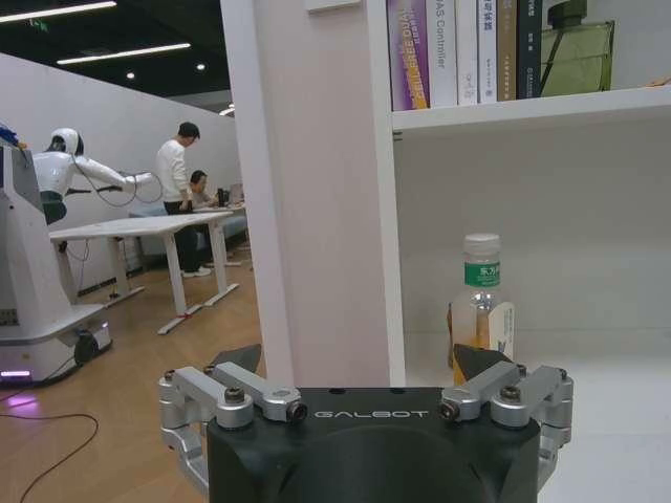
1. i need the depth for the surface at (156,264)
5089 millimeters, roughly.
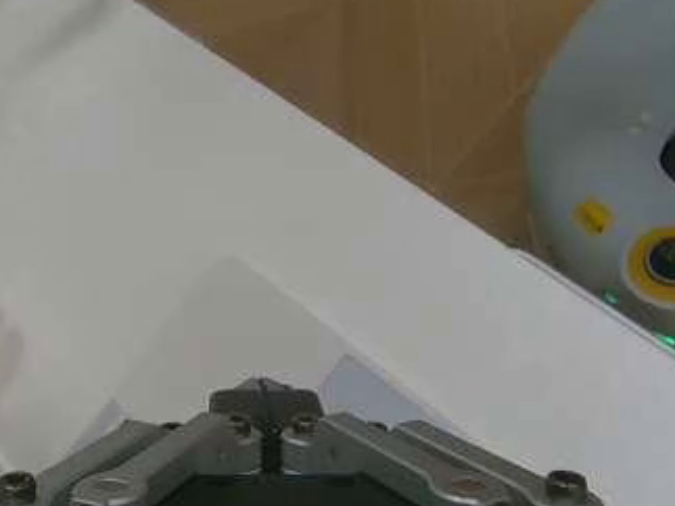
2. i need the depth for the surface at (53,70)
522 millimeters, roughly.
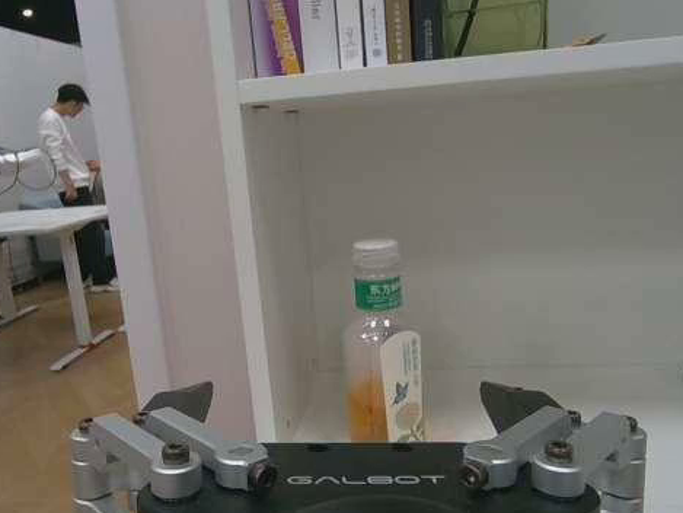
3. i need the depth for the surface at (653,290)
675 millimeters, roughly.
